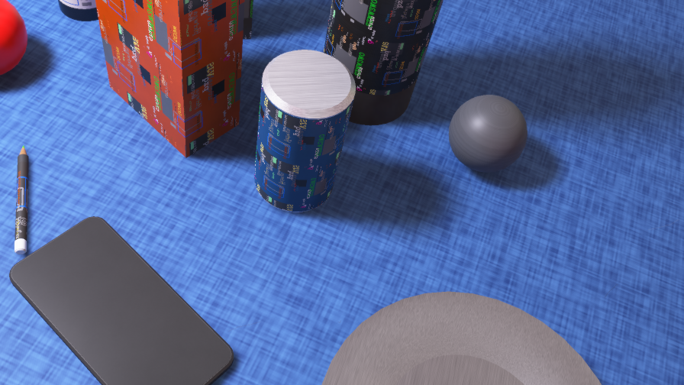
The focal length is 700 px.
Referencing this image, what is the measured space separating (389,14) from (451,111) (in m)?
0.157

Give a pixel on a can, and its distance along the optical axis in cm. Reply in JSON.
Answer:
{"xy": [301, 128], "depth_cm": 48.1}

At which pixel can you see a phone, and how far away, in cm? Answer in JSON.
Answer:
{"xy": [118, 311], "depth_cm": 48.9}

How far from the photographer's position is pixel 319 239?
0.557 metres

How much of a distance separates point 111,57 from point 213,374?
276 millimetres

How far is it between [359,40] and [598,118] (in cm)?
27.3

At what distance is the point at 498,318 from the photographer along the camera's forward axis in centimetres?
52.5

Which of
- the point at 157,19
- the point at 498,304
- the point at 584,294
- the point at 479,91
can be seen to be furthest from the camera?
the point at 479,91

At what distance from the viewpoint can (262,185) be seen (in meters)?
0.554

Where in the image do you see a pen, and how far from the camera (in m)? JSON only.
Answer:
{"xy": [21, 203], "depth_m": 0.527}

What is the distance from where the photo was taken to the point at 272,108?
479 millimetres

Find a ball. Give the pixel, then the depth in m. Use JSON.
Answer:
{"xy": [488, 133], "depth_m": 0.573}

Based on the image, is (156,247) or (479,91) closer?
(156,247)

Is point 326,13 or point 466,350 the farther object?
point 326,13

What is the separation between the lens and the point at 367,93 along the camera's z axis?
60.2 cm

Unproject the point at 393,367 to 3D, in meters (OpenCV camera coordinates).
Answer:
(0.036, 0.124, 0.496)

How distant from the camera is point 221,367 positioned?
47.7 centimetres

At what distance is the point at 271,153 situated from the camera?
0.515 meters

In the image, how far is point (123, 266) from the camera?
1.670 feet

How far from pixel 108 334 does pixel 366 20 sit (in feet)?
0.979

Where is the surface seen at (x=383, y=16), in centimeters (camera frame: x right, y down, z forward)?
(3.2, -13.4, 53.4)
